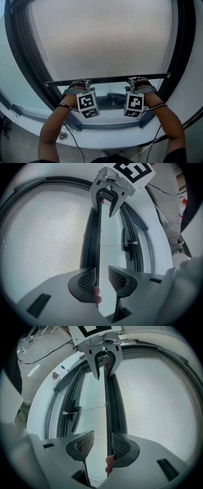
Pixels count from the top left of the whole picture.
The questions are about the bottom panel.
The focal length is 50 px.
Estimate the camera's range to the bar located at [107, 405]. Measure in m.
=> around 0.123 meters
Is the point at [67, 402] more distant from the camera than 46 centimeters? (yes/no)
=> no
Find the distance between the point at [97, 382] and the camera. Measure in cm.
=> around 29.8 centimeters
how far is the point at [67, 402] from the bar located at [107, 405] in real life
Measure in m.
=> around 0.231 meters
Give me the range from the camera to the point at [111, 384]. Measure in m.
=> around 0.141 meters
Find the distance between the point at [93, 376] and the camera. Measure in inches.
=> around 13.5 inches
